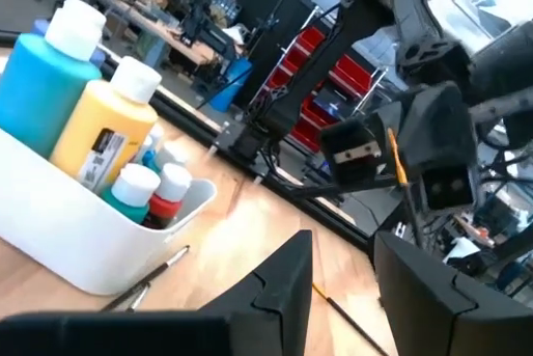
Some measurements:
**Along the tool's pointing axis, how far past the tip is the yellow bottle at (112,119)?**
13 cm

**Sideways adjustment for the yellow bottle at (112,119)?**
15 cm to the left

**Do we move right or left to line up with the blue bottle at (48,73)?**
left

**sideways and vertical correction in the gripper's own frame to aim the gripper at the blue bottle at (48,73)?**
19 cm to the left and 5 cm up

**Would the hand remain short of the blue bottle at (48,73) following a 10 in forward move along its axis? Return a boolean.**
false

